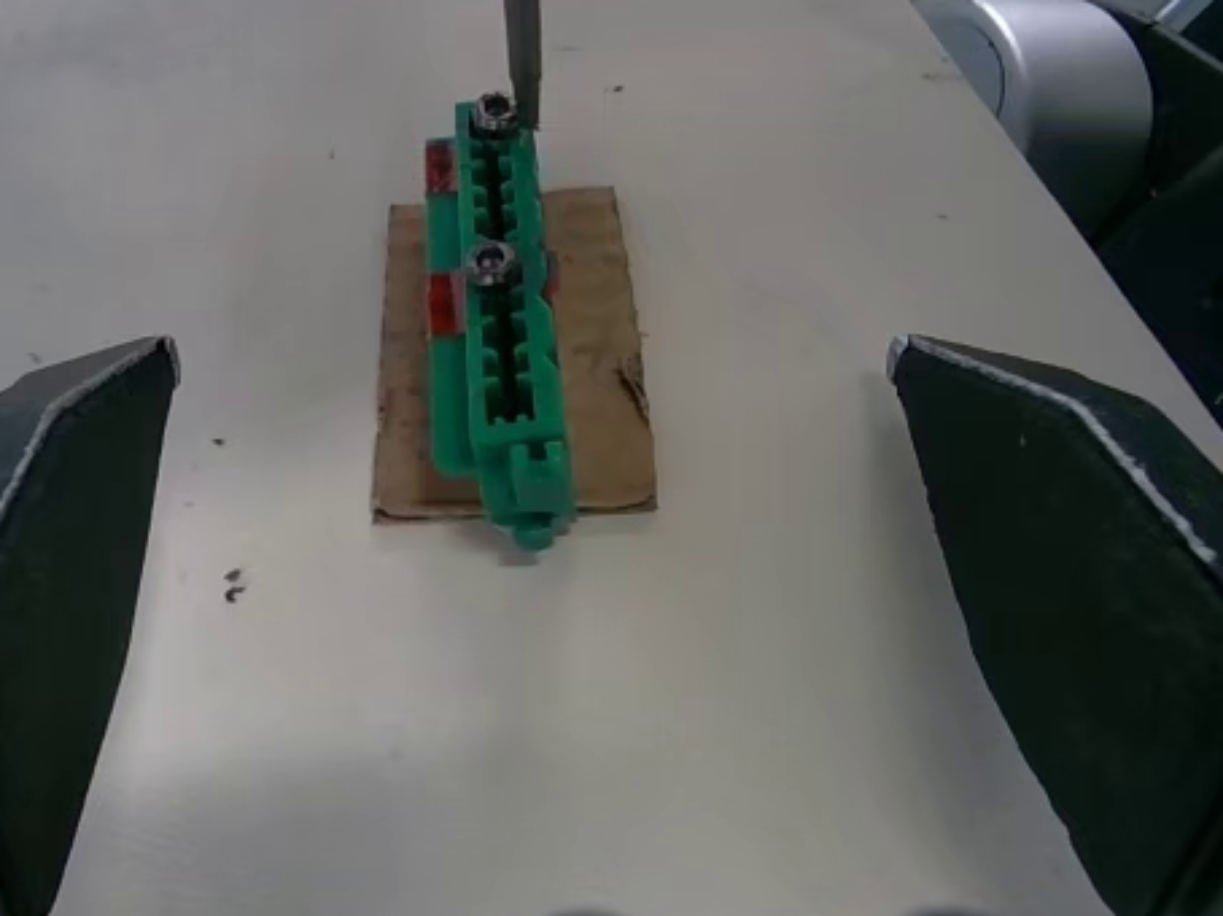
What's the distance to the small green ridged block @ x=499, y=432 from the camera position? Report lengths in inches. 3.9in or so.
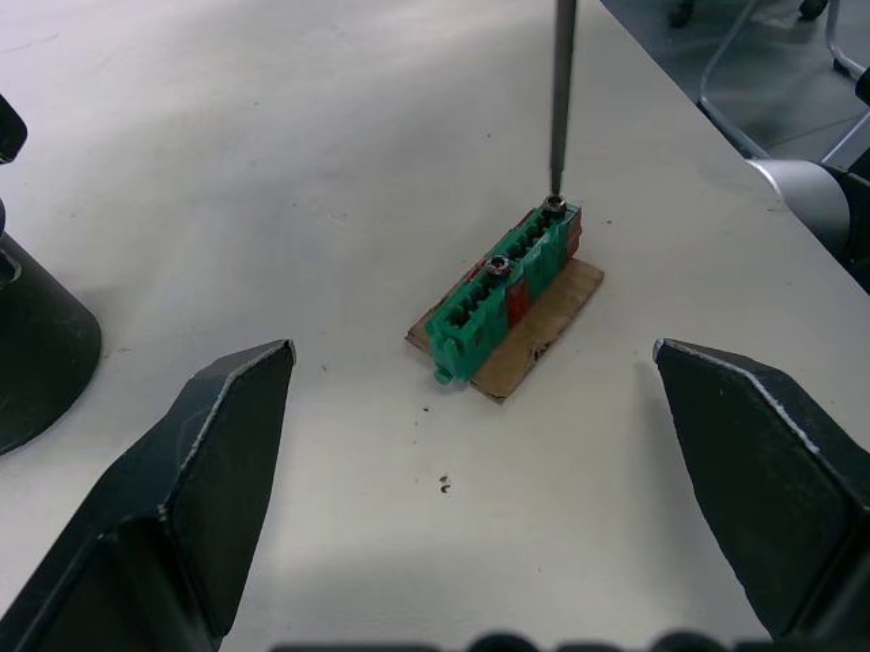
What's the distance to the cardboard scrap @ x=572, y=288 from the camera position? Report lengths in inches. 5.0in or so.
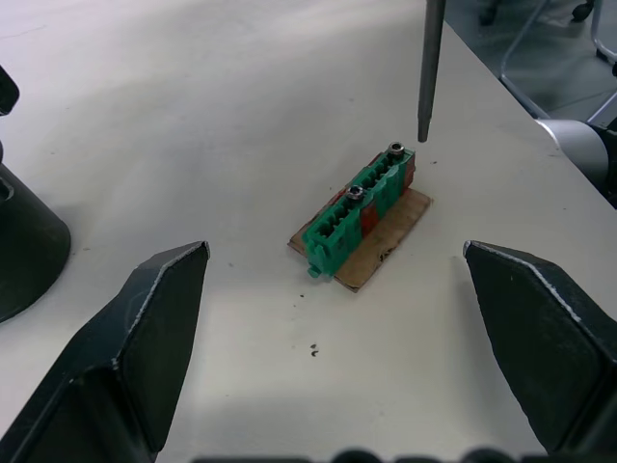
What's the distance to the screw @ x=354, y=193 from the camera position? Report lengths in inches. 4.2in or so.
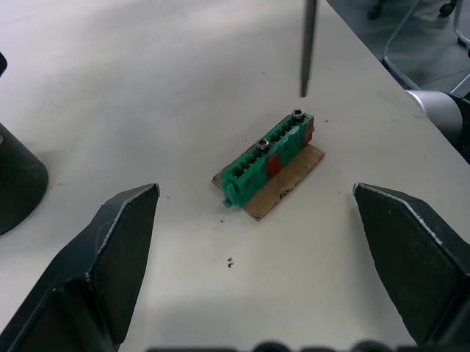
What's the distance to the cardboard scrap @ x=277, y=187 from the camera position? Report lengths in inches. 4.5in or so.
